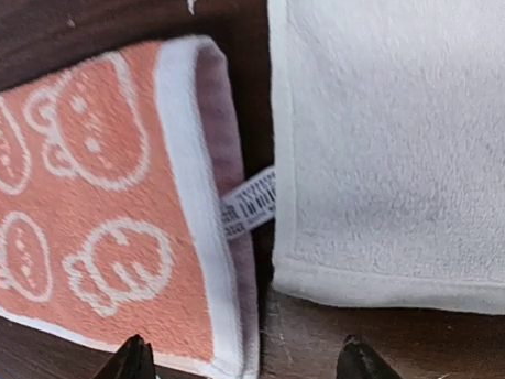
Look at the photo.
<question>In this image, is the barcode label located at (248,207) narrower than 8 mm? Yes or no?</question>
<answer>no</answer>
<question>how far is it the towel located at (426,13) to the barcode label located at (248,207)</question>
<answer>They're about 7.9 cm apart.</answer>
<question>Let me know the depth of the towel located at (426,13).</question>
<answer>Its depth is about 9.1 cm.</answer>
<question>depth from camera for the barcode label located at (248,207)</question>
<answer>11.6 cm, roughly.</answer>
